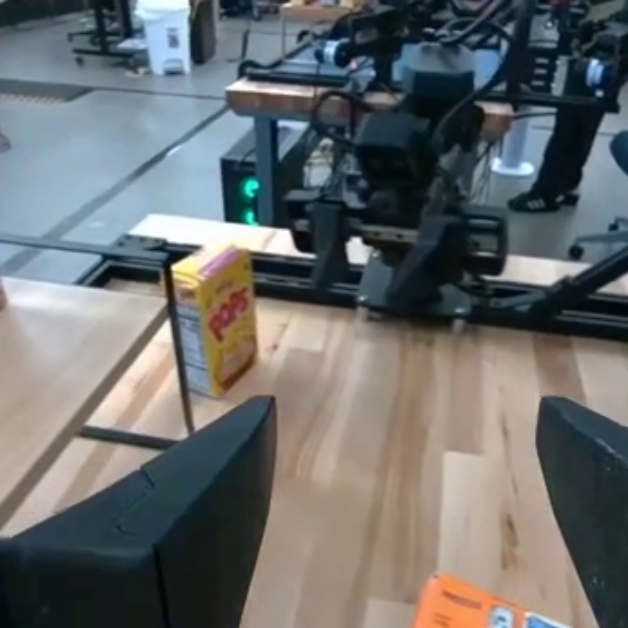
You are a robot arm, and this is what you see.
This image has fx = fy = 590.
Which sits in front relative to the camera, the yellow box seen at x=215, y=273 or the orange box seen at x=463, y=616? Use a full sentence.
Of the yellow box seen at x=215, y=273 and the orange box seen at x=463, y=616, the one in front from the camera's view is the orange box.
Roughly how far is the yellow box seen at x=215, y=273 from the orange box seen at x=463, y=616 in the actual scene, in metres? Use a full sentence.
Between the yellow box seen at x=215, y=273 and the orange box seen at x=463, y=616, the distance is 0.337 metres.
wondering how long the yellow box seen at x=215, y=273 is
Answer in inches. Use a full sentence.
In real life, the yellow box seen at x=215, y=273 is about 5.3 inches long.
